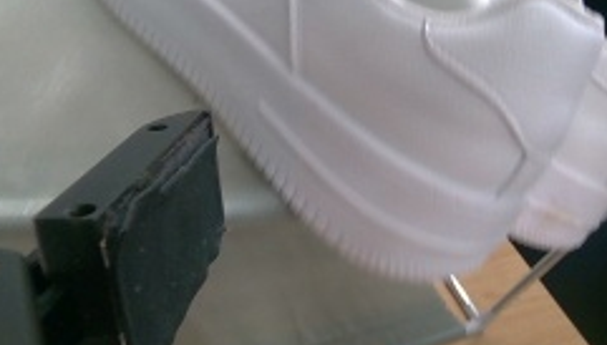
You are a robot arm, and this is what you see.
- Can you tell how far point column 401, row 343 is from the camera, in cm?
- Approx. 43.7 centimetres.
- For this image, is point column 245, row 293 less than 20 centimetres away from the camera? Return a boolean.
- False
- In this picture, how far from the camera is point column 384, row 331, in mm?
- Approx. 437 millimetres.
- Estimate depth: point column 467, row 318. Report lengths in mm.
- Approx. 499 millimetres.
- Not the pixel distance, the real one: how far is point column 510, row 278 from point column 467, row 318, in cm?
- Approx. 11.9 centimetres.
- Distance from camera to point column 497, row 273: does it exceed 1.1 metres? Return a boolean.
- False
